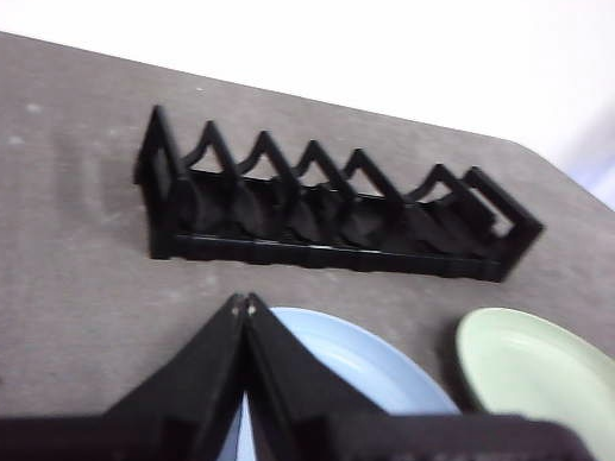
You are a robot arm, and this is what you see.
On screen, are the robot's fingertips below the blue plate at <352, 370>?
No.
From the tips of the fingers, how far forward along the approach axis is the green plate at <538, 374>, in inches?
Approximately 10.9in.
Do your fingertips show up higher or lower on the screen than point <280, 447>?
In the image, the fingertips appear higher than point <280, 447>.
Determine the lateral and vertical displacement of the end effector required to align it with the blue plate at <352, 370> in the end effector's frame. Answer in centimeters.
Move the gripper 7.8cm right and 17.7cm down.
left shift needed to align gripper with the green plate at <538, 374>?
No.
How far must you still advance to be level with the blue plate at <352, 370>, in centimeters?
The blue plate at <352, 370>: 20.7cm.
